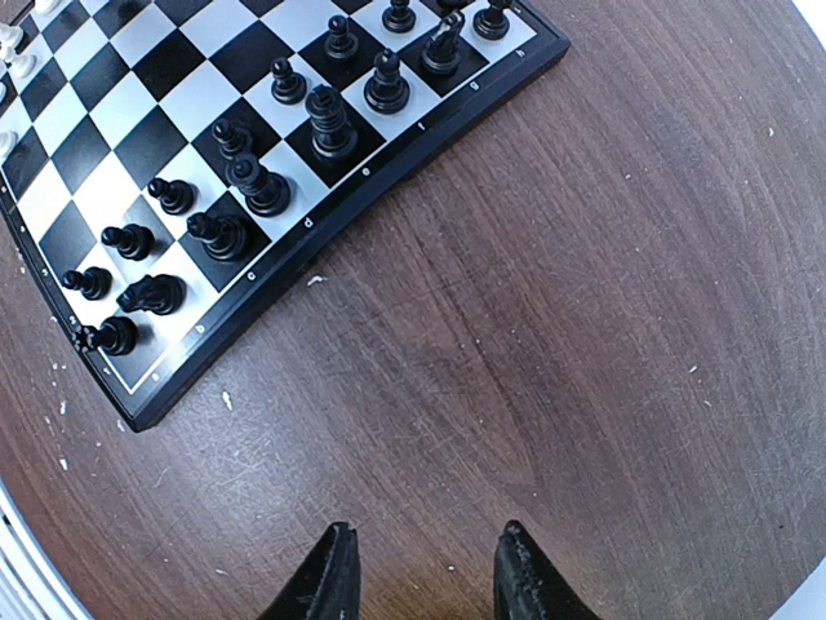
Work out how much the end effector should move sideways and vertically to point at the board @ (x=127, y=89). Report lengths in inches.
left 5.8 in and up 4.7 in
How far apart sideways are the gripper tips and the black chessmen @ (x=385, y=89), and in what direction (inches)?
left 0.6 in
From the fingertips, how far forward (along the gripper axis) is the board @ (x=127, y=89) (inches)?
5.2 in
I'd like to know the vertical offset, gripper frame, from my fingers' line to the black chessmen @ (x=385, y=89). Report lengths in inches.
up 4.0 in
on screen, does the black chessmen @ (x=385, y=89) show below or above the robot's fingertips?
above
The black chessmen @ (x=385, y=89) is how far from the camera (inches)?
6.4 in
